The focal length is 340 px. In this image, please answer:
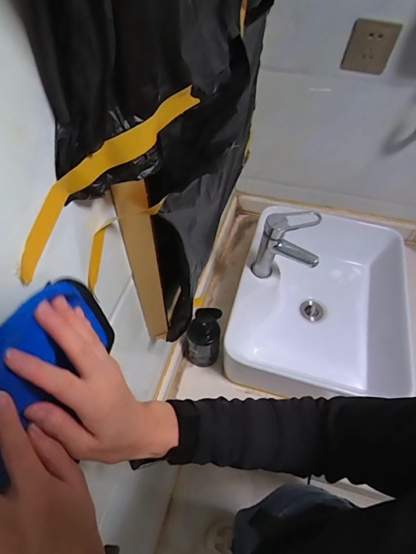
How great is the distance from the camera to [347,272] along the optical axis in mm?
878

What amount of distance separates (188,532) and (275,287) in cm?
84.4

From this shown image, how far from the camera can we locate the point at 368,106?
806 mm

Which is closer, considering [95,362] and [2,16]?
[2,16]

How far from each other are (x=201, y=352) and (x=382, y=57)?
68.5cm

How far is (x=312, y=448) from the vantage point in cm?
38.3

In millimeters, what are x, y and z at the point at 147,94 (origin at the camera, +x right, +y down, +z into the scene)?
(-42, -127, 240)

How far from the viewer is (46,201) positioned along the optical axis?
9.30 inches

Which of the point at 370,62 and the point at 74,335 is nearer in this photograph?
the point at 74,335

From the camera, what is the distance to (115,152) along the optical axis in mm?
256

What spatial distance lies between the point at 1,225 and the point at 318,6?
2.975 feet

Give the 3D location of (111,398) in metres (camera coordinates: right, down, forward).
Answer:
(-0.080, 0.102, 0.288)

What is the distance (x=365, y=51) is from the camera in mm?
666

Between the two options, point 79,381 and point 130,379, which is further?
point 130,379

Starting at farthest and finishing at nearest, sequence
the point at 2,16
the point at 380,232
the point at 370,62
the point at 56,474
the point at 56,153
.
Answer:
the point at 380,232, the point at 370,62, the point at 56,474, the point at 56,153, the point at 2,16

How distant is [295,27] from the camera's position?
0.90 m

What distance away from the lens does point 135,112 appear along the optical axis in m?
0.25

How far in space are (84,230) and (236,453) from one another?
0.891 ft

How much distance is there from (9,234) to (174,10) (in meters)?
0.18

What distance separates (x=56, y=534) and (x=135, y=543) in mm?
1000

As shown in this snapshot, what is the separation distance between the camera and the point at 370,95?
76.1 centimetres

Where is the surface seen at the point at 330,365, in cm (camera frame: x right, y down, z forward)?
(26.4, 19.1, 74.0)

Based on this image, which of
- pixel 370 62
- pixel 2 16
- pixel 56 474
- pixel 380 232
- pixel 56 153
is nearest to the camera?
pixel 2 16
